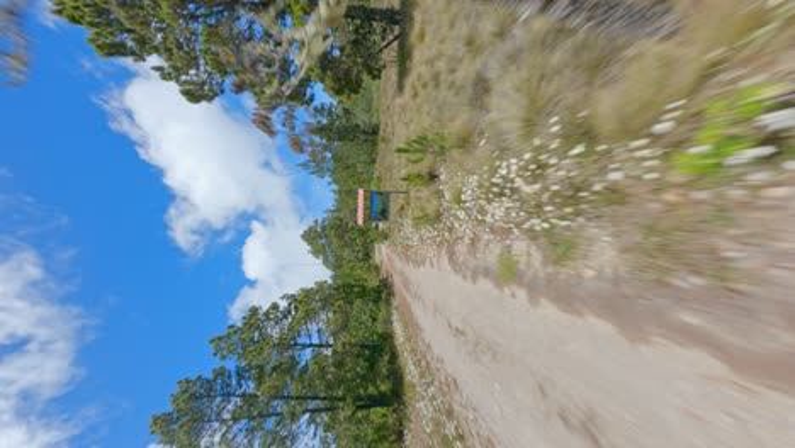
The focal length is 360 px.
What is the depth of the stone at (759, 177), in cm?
307.6
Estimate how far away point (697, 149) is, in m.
3.49
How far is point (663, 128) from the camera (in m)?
3.86
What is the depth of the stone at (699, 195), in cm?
352.3
